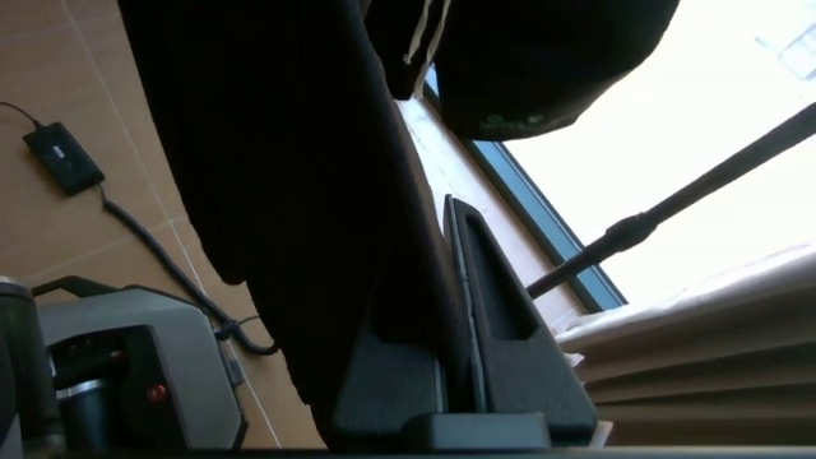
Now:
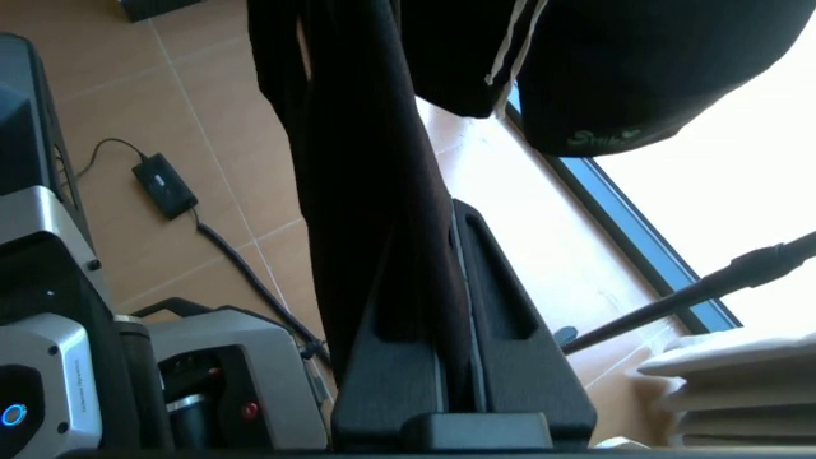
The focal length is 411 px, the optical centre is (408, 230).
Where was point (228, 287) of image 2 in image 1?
[137, 268]
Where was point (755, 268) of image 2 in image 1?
[623, 235]
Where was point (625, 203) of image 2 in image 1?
[539, 195]
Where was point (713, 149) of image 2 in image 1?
[613, 149]
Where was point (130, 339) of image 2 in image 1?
[10, 302]
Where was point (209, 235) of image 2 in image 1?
[117, 213]
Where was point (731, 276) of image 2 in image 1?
[605, 243]
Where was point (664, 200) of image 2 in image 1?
[573, 194]
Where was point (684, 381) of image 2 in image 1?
[582, 357]
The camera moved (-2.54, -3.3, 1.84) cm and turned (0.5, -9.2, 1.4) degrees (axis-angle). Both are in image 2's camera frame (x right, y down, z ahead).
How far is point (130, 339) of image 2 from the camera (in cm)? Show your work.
Match in image 1: (10, 302)
Lens distortion: too large to triangulate
Depth by eye ~ 42.3 cm
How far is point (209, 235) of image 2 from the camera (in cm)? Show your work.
Match in image 1: (117, 213)
Lens distortion: small
Corrected for the turn = (117, 213) rotated by (-0.5, 9.2, -1.4) degrees = (206, 224)
Disparity in y = 224 - 235 = -11 px
Pixels from centre = 224 - 230 = -6 px
Depth = (focal length * move down - pixels from centre * move ahead) / disparity = (411 * (-3.3) - (-6) * 1.84) / (-11) = (-1356.3 - (-11.04)) / (-11) = -1345.26 / (-11) = 122.3 cm
